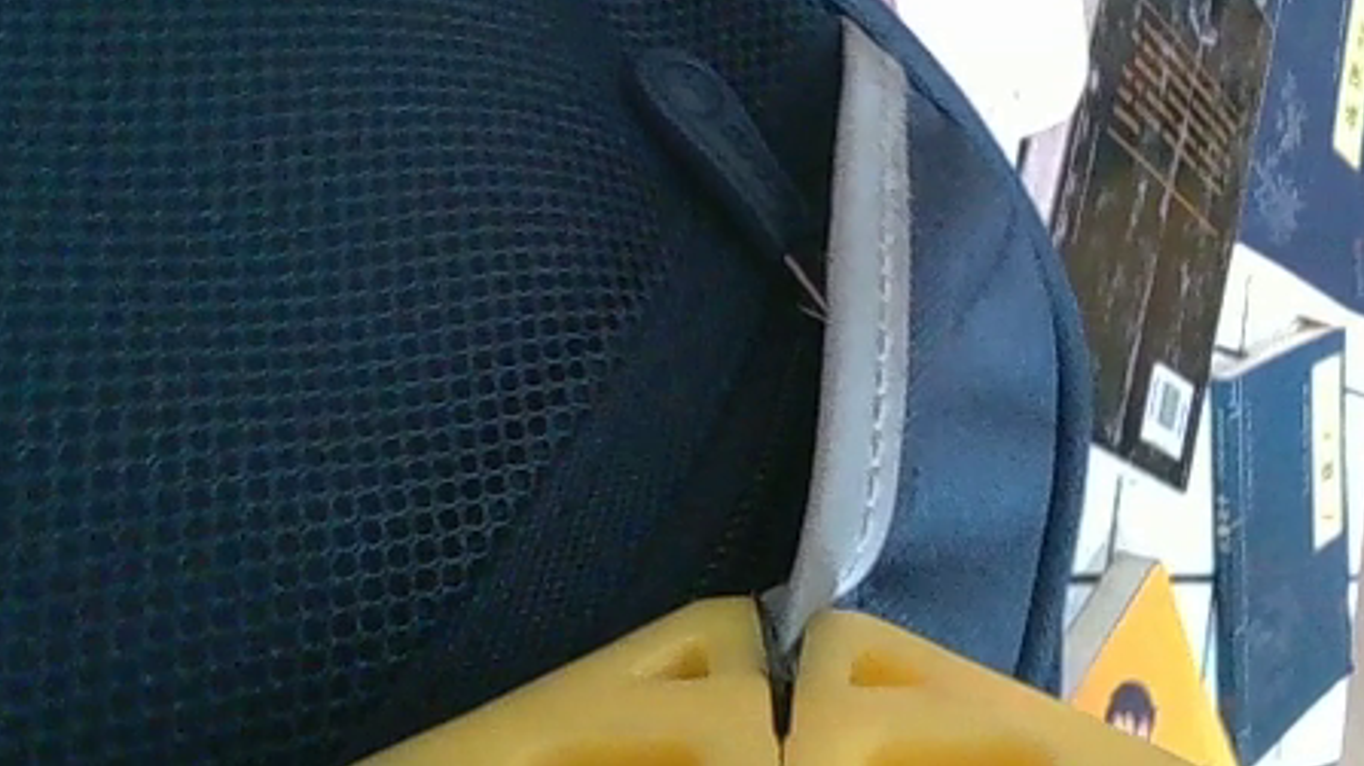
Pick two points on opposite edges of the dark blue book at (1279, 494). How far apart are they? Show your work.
True span ≈ 19.0 cm
Endpoints: (1276, 343), (1284, 731)
Apparent span = sqrt((1284 - 1276)^2 + (731 - 343)^2) = 388 px
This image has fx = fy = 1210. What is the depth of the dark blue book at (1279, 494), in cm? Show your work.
Distance = focal length * true span / apparent span = 1210 * 19.0 / 388 = 59.3 cm
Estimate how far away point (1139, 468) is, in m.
0.450
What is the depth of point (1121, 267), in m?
0.433
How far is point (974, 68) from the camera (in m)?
0.343
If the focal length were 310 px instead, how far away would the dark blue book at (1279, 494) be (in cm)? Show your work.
Distance = focal length * true span / apparent span = 310 * 19.0 / 388 = 15.2 cm
